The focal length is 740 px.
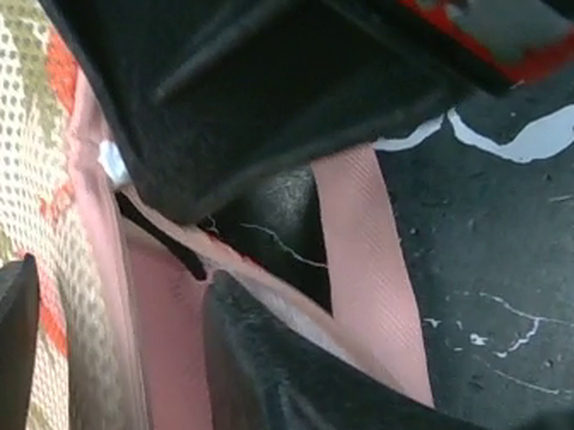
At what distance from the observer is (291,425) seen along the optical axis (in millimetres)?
75

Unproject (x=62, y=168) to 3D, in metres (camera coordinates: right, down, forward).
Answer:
(-0.046, -0.010, 0.146)

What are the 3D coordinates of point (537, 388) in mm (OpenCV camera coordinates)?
(70, 50, 234)

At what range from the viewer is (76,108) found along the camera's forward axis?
147mm

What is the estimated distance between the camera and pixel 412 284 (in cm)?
24.2

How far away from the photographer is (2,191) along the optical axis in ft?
0.537

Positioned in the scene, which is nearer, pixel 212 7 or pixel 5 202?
pixel 212 7

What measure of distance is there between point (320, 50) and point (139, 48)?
2.9 centimetres

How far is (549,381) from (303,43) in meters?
0.166

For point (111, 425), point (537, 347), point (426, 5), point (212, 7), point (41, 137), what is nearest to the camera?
point (426, 5)

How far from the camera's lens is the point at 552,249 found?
23.6 centimetres

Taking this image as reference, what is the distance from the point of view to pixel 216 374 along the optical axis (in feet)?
0.380

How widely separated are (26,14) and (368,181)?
0.123 metres

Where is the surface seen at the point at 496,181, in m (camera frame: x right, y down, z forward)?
(0.061, -0.010, 0.240)

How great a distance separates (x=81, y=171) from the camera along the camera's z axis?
142 millimetres

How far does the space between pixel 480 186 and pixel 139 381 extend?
0.146 meters

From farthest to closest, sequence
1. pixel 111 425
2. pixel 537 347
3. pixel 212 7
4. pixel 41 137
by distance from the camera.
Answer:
pixel 537 347
pixel 41 137
pixel 111 425
pixel 212 7

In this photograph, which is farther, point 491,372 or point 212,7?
point 491,372

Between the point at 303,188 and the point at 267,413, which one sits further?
the point at 303,188

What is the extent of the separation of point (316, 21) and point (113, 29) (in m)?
0.032

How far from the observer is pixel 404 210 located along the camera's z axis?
0.244 m

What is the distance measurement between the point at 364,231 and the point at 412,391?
5.0 cm

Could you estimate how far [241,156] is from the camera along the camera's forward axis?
4.90 inches
